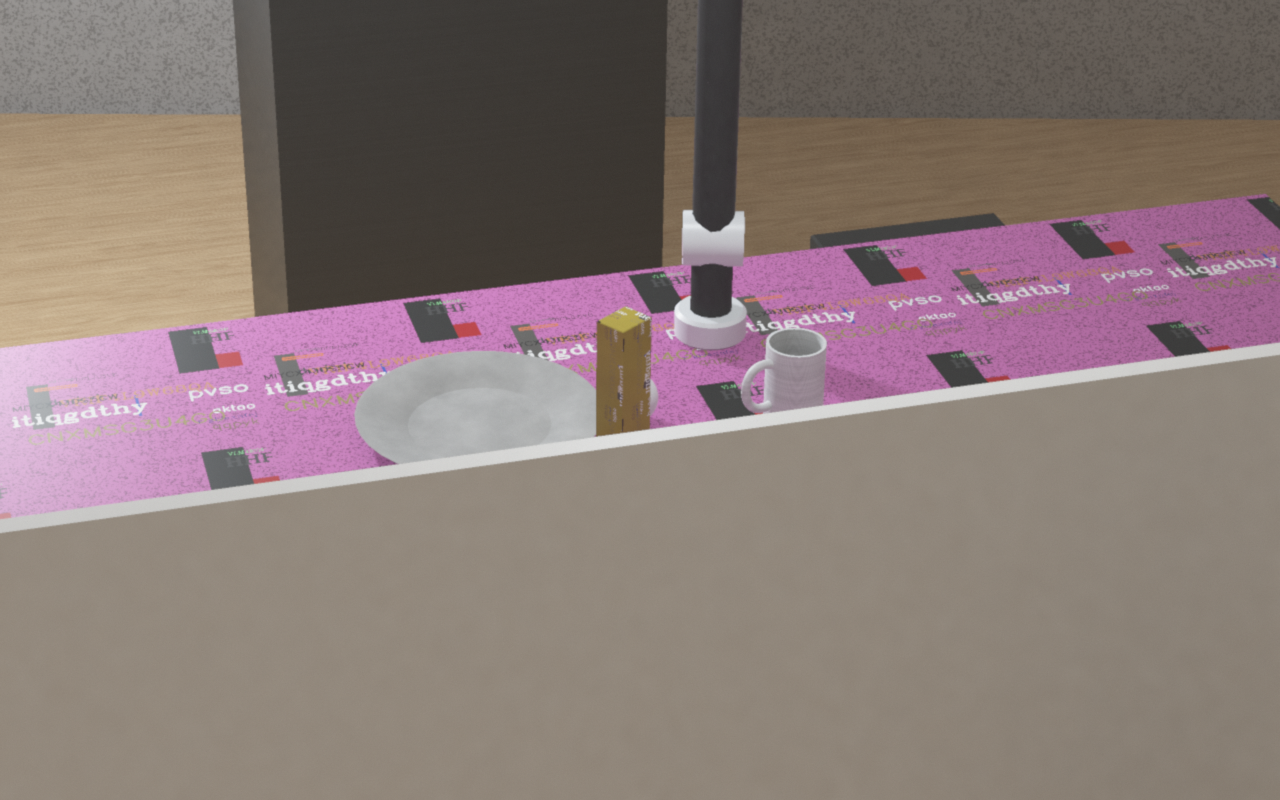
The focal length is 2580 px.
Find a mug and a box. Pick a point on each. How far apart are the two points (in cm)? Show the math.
Mug: pixel (789, 372), depth ≈ 275.6 cm
Box: pixel (623, 372), depth ≈ 262.1 cm
Gap across the image ≈ 17.7 cm
Depth gap = 275.6 - 262.1 = 13.5 cm
Straight-line distance = √(gap across the image² + depth gap²) = √(17.7² + 13.5²) = 22.3 cm
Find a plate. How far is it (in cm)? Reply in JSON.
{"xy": [474, 406], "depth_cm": 281.8}
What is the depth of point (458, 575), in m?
2.168
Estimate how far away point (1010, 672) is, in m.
2.399
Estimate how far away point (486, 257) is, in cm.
417.8
